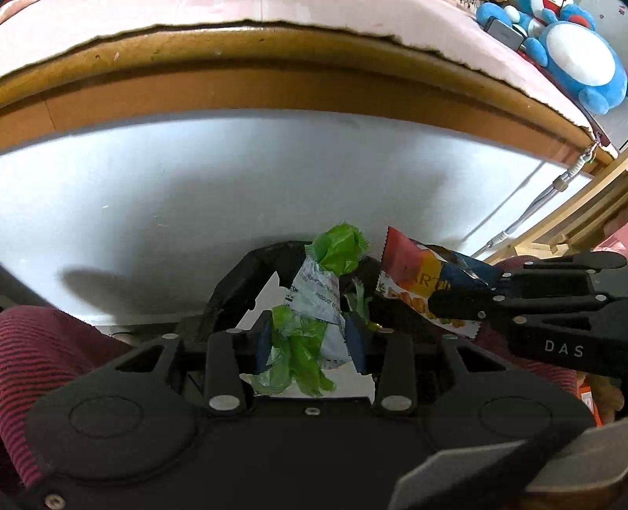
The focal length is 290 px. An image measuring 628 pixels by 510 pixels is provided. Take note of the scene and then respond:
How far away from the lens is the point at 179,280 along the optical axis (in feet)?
1.387

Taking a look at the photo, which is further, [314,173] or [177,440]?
[314,173]

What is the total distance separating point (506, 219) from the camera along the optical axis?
47.9 centimetres

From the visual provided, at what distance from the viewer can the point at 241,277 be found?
0.324m

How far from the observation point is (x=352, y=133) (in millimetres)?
244

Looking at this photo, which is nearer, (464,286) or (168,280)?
(464,286)

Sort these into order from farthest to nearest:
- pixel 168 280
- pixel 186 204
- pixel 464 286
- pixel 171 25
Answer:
pixel 168 280 → pixel 186 204 → pixel 464 286 → pixel 171 25

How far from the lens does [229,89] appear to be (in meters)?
0.159

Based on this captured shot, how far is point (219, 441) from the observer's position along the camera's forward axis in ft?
0.157

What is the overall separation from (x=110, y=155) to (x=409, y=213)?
36.3 cm

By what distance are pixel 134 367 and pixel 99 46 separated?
0.500 feet

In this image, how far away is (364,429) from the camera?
5.1 centimetres

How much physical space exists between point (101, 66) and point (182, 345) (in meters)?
0.149

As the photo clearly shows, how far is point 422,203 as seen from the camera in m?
0.372

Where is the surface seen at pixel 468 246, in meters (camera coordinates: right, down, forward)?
(0.334, -0.004, 0.565)

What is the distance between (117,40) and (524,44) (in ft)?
2.032

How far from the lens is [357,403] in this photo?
0.200ft

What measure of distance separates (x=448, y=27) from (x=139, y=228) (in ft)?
1.281

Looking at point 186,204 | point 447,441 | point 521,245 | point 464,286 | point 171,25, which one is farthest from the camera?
point 521,245

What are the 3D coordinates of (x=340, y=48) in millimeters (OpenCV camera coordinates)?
(16, -110, 135)

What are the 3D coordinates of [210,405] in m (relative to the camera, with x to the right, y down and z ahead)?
(-0.023, 0.036, 0.057)

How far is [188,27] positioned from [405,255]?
195 millimetres

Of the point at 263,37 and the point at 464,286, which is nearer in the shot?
the point at 263,37
